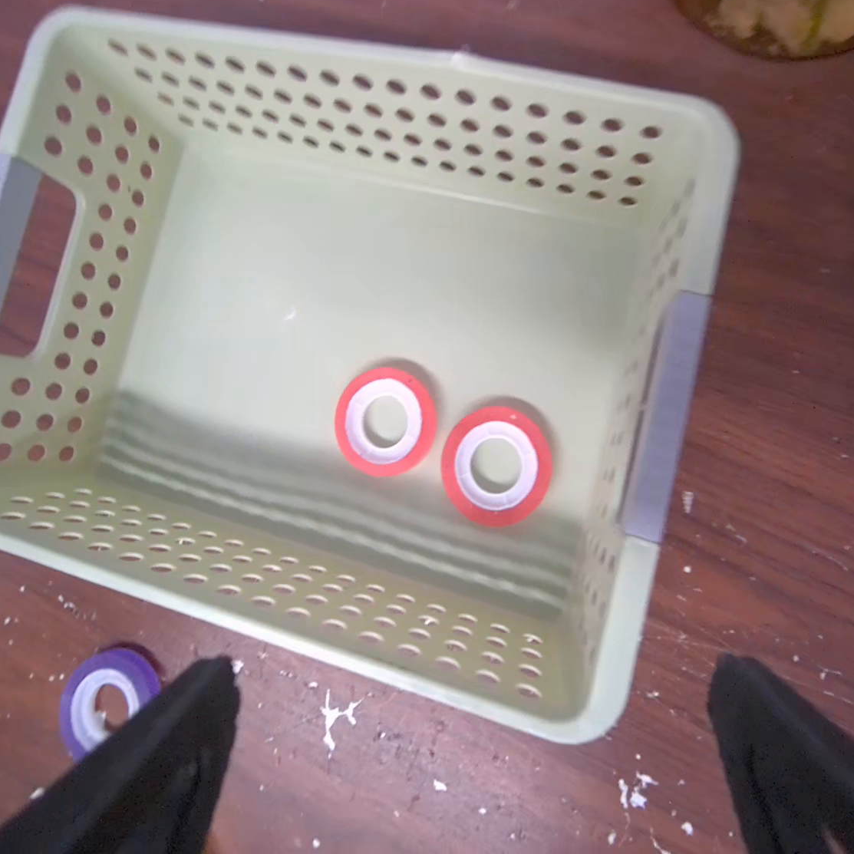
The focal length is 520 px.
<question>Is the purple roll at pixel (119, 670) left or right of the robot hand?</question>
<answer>Left.</answer>
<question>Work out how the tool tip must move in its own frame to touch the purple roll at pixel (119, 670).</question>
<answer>Left by 17.7 cm, down by 15.7 cm, forward by 12.2 cm.</answer>
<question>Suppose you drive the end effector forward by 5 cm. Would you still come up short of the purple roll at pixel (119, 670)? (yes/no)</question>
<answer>Yes.</answer>
